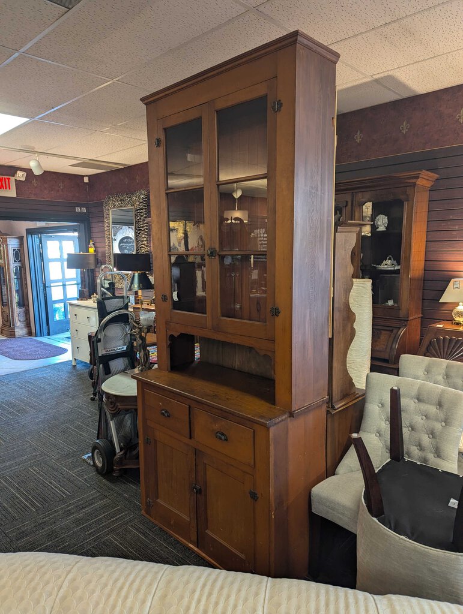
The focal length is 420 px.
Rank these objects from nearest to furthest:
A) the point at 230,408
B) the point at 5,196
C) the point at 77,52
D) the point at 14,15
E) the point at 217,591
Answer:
1. the point at 217,591
2. the point at 230,408
3. the point at 14,15
4. the point at 77,52
5. the point at 5,196

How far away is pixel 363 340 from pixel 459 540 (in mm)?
1062

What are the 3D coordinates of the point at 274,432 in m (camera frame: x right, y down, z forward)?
(0.18, 0.52, 1.73)

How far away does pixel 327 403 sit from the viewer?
206 cm

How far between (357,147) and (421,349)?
6.32 ft

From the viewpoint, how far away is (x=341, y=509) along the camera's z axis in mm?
1827

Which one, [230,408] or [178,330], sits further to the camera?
[178,330]

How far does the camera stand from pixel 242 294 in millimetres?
1943

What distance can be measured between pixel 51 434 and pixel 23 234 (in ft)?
18.7

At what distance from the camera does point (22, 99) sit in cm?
346

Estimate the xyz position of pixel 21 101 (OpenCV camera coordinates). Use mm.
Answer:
(-1753, -1726, 3490)

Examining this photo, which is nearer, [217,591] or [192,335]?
[217,591]

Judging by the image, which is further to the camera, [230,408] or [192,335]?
[192,335]

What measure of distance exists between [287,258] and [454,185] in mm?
2484

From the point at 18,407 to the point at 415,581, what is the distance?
4.16m

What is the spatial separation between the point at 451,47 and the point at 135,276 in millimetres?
3979

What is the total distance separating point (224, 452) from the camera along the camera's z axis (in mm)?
1910

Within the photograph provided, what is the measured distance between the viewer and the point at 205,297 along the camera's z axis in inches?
82.2

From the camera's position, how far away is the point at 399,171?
3.67 m

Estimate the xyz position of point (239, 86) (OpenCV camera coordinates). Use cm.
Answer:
(3, -95, 179)

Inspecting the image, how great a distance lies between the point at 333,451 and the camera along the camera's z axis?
6.87ft

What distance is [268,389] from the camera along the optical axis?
2.07 m

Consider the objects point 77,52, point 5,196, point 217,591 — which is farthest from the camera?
point 5,196
